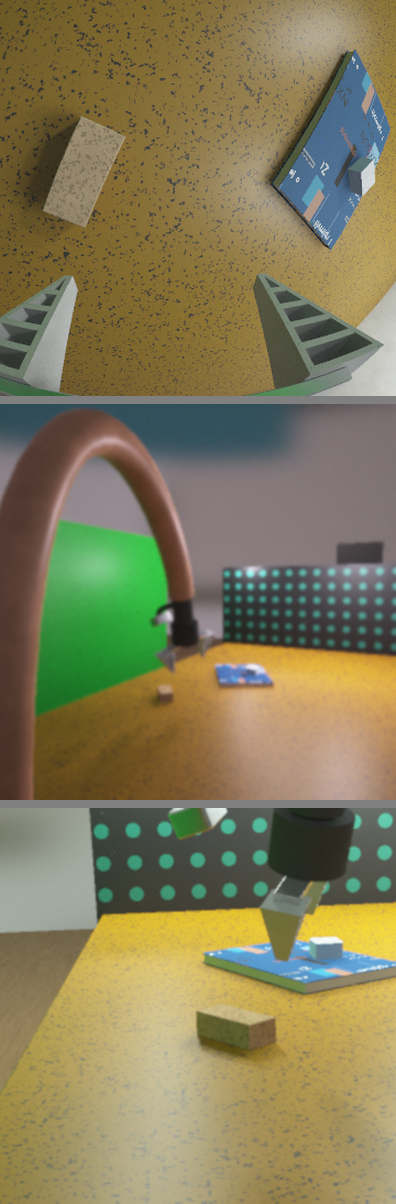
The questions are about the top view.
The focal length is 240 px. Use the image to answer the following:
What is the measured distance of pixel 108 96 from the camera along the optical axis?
0.495 feet

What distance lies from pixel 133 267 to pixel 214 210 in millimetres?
84

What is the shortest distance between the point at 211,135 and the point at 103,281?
5.90 inches

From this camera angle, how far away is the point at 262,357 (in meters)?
0.323

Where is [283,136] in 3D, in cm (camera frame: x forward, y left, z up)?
(21.8, -8.1, 5.7)

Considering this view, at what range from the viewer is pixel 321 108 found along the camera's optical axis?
22.3 centimetres

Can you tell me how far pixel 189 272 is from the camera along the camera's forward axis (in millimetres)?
217

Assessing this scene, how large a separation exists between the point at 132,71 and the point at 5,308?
0.754ft

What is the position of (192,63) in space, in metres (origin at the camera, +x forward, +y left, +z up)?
(0.167, 0.002, 0.102)

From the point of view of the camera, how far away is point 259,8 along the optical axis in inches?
6.84

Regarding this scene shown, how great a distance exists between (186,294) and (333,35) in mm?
333

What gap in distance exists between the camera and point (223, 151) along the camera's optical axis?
197 mm

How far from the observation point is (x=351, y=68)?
0.723 feet

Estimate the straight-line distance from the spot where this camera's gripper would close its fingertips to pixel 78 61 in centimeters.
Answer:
15.3

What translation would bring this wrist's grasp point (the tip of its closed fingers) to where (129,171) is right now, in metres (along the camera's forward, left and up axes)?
(0.062, 0.035, 0.061)

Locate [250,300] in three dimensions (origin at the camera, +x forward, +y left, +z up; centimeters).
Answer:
(26.3, -6.3, -11.8)

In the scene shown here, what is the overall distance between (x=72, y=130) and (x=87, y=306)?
150mm

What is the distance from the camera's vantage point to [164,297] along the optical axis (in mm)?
214

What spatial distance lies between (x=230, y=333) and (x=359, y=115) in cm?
30.8

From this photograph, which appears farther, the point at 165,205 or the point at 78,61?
the point at 165,205

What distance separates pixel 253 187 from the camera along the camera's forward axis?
219mm
